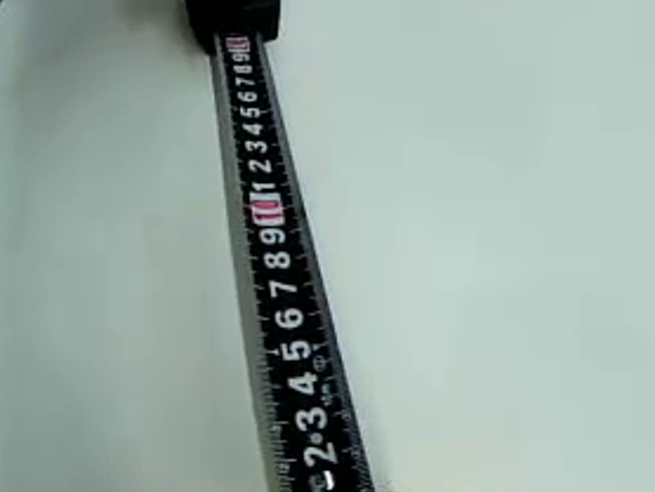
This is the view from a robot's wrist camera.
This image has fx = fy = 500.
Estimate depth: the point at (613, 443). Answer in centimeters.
About 12 centimeters
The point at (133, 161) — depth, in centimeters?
About 19 centimeters
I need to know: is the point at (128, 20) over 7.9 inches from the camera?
Yes
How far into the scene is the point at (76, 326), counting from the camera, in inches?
About 6 inches
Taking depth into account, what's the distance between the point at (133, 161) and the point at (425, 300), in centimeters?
About 13 centimeters
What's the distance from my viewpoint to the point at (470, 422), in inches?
About 5 inches
